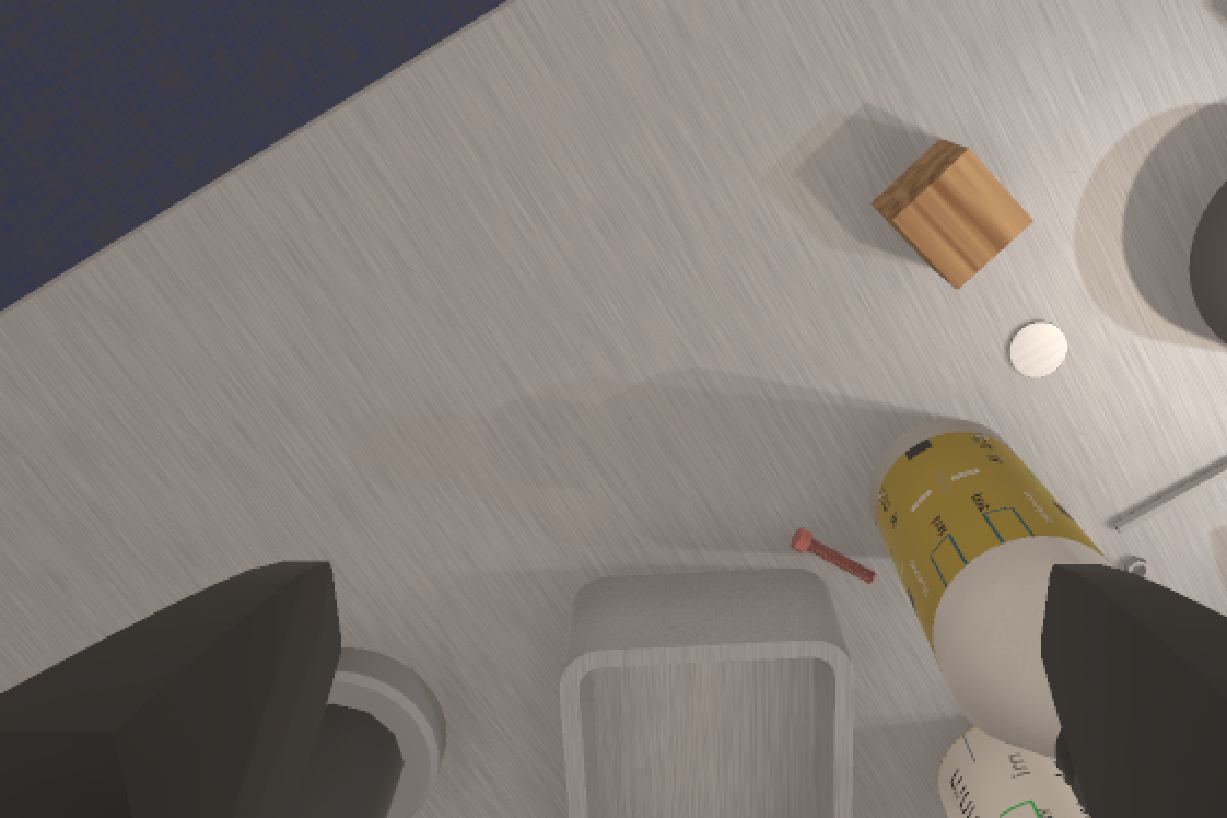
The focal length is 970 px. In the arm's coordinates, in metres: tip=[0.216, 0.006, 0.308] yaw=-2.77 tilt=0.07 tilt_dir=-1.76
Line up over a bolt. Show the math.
Bolt: at (832, 556)
Going straight down, the gripper lands at: (669, 222)
Error right in the picture ≈ 0.071 m
Error up in the picture ≈ -0.150 m
Picture right, in the arm's axes = (cos(yaw), sin(yaw)) = (cos(-2.77), sin(-2.77)) = (-0.932, -0.363)
Picture up, in the arm's axes = (-sin(yaw), cos(yaw)) = (0.363, -0.932)
Move = error right × picture right + error up × picture up = 0.071 × (-0.932, -0.363) + (-0.150) × (0.363, -0.932) = (-0.121, 0.114) m
Target = tip + move = (0.216, 0.006) + (-0.121, 0.114) = (0.095, 0.120) m
Distance to move = √((-0.121)² + 0.114²) = 0.166 m
Lined up already (within 0.02 m)? 0.166 ≥ 0.02, so no
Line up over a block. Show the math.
Block: at (952, 211)
Going straight down, the gripper lands at: (669, 222)
Error right in the picture ≈ 0.105 m
Error up in the picture ≈ 0.011 m
Picture right, in the arm's axes = (cos(yaw), sin(yaw)) = (cos(-2.77), sin(-2.77)) = (-0.932, -0.363)
Picture up, in the arm's axes = (-sin(yaw), cos(yaw)) = (0.363, -0.932)
Move = error right × picture right + error up × picture up = 0.105 × (-0.932, -0.363) + 0.011 × (0.363, -0.932) = (-0.094, -0.048) m
Target = tip + move = (0.216, 0.006) + (-0.094, -0.048) = (0.122, -0.042) m
Distance to move = √((-0.094)² + (-0.048)²) = 0.106 m
Lined up already (within 0.02 m)? 0.106 ≥ 0.02, so no
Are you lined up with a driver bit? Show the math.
Driver bit: at (1188, 488)
Going straight down, the gripper lands at: (669, 222)
Error right in the picture ≈ 0.231 m
Error up in the picture ≈ -0.121 m
Picture right, in the arm's axes = (cos(yaw), sin(yaw)) = (cos(-2.77), sin(-2.77)) = (-0.932, -0.363)
Picture up, in the arm's axes = (-sin(yaw), cos(yaw)) = (0.363, -0.932)
Move = error right × picture right + error up × picture up = 0.231 × (-0.932, -0.363) + (-0.121) × (0.363, -0.932) = (-0.259, 0.029) m
Target = tip + move = (0.216, 0.006) + (-0.259, 0.029) = (-0.043, 0.035) m
Distance to move = √((-0.259)² + 0.029²) = 0.261 m
Lined up (within 0.02 m)? 0.261 ≥ 0.02, so no
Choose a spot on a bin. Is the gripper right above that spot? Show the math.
Bin: at (707, 714)
Going straight down, the gripper lands at: (669, 222)
Error right in the picture ≈ 0.017 m
Error up in the picture ≈ -0.233 m
Picture right, in the arm's axes = (cos(yaw), sin(yaw)) = (cos(-2.77), sin(-2.77)) = (-0.932, -0.363)
Picture up, in the arm's axes = (-sin(yaw), cos(yaw)) = (0.363, -0.932)
Move = error right × picture right + error up × picture up = 0.017 × (-0.932, -0.363) + (-0.233) × (0.363, -0.932) = (-0.100, 0.211) m
Target = tip + move = (0.216, 0.006) + (-0.100, 0.211) = (0.116, 0.217) m
Distance to move = √((-0.100)² + 0.211²) = 0.233 m
Lined up (within 0.02 m)? 0.233 ≥ 0.02, so no
